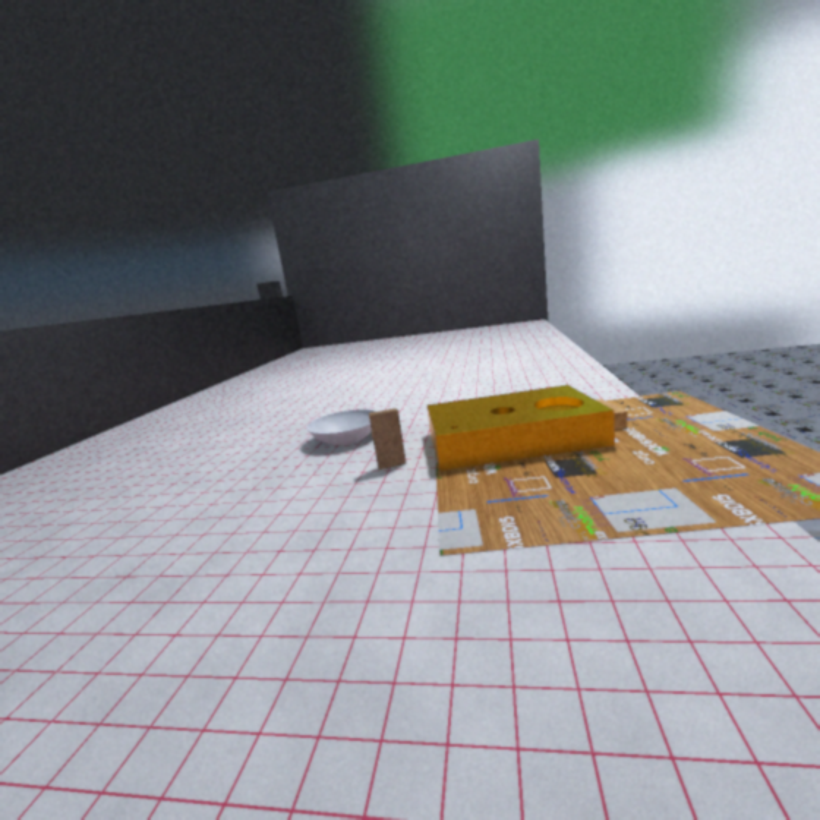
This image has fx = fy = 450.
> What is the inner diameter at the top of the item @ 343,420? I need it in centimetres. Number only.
10.1
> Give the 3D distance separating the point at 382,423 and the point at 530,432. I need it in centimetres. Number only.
15.8
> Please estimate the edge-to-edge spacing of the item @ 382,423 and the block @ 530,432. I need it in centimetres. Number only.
3.5
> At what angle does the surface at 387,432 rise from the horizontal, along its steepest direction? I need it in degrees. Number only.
90
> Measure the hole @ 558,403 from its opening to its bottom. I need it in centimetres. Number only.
1.0
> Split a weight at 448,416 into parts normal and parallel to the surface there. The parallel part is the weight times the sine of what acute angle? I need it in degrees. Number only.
0
